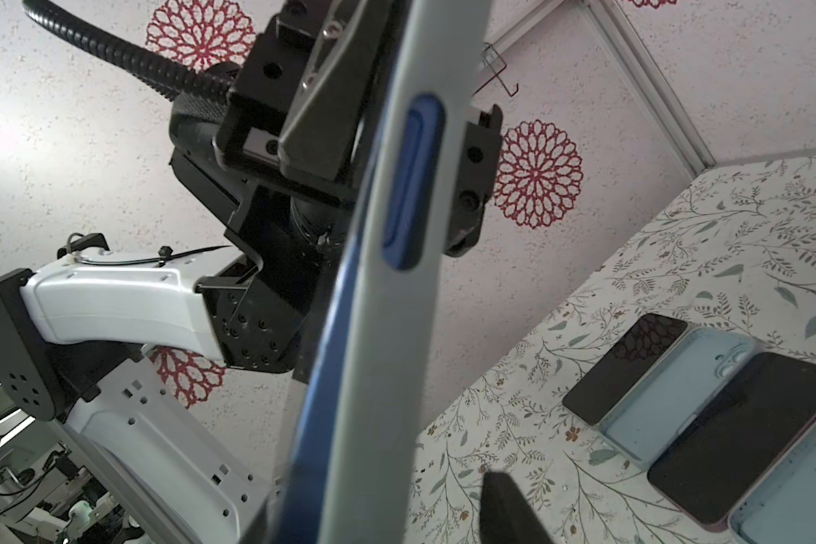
In the approach direction, what's the distance between the fingertips and the phone case at (650, 416)?
a. 25.5 cm b. 55.6 cm

a.

In this wrist-cam shot, is the phone case at (650, 416) right of the fingers?
a. No b. Yes

b.

